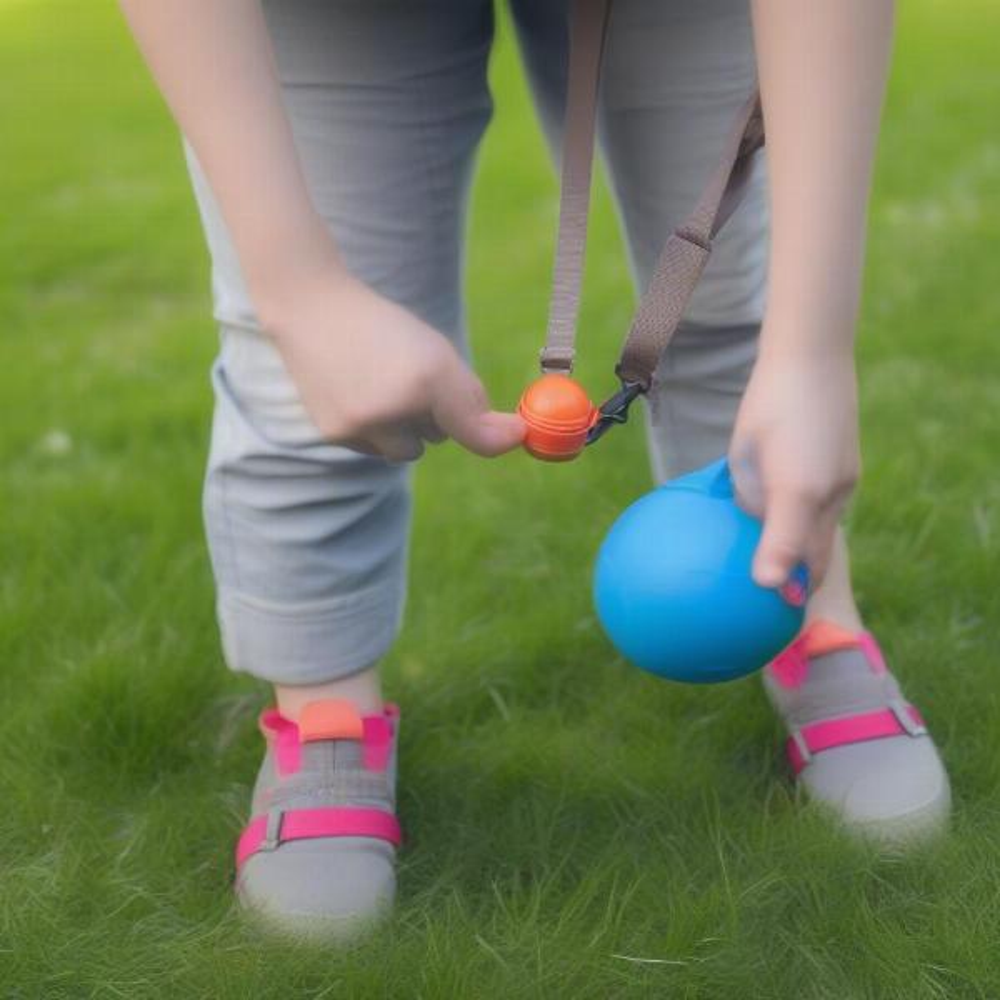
Prompt: Tell me how far it is between the blue ball at pixel (690, 584) and the brown webbing strap at pixel (689, 250). In meters, please.
Response: 0.21

Prompt: how far is the black plastic clip at pixel (615, 410) from the sneaker with pink strap at pixel (322, 822) in real life
In meters, please.
Response: 0.38

Prompt: Give me the depth of the black plastic clip. In meters, please.
Response: 1.46

Prompt: Tell me how far into the scene the sneaker with pink strap at pixel (322, 822) sits, measured from the camera. In meters, please.
Response: 1.66

